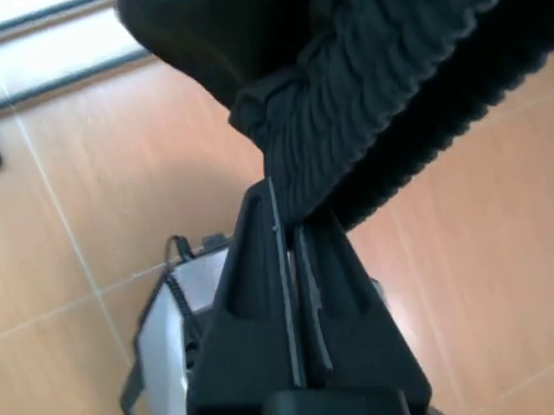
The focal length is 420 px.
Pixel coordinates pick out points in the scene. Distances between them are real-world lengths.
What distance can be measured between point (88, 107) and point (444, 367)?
125.3 centimetres

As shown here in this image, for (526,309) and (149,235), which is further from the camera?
(526,309)

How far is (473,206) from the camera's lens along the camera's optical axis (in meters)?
1.307

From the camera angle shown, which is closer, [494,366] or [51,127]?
[51,127]

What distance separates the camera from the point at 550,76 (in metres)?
1.395

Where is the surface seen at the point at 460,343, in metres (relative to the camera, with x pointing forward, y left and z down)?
(1.301, -0.562, 0.418)

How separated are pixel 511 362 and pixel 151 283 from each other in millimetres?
1153

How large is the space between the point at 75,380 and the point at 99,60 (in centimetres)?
78.9

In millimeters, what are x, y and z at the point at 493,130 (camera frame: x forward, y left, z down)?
(1331, -672, -242)

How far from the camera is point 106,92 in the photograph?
3.274 ft

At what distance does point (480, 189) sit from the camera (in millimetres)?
1316

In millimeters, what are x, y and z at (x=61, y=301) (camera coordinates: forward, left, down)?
(973, 524, 229)

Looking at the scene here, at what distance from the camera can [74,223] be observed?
980 millimetres

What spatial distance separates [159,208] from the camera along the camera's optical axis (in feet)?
3.410

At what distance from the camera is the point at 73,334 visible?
38.67 inches

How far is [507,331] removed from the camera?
1.351 m

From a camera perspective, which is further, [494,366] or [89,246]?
[494,366]

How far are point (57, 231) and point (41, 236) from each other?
3.9 cm

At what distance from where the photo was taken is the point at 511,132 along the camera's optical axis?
1.350m

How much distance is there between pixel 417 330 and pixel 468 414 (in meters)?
0.340

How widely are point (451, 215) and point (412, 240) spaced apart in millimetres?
154
